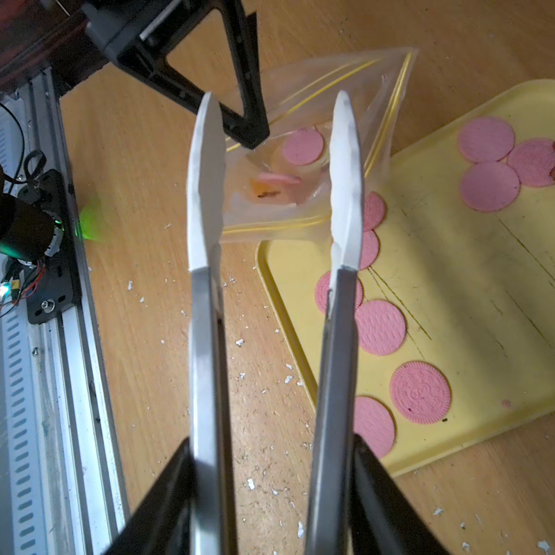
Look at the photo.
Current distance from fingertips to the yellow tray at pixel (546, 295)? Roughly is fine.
0.26 meters
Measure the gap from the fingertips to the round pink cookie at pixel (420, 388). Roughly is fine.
0.19 meters
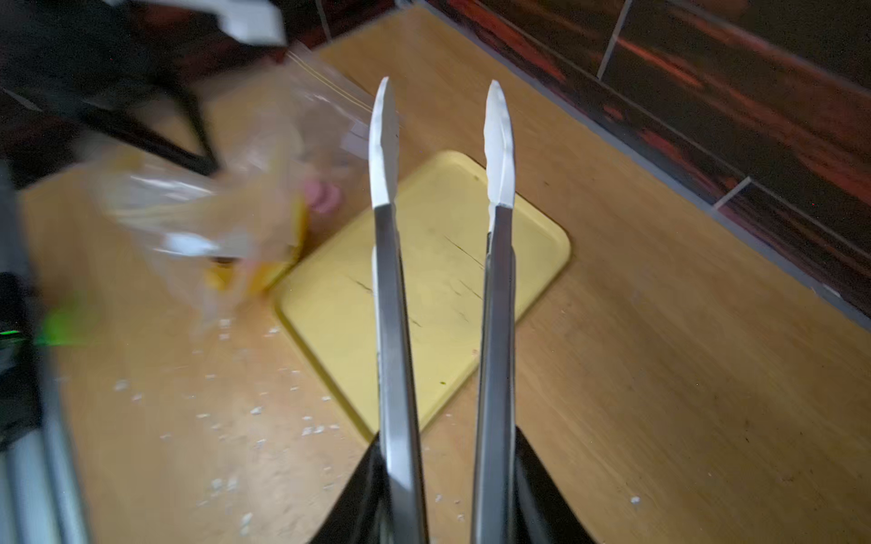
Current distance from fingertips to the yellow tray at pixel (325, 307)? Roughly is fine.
0.29 meters
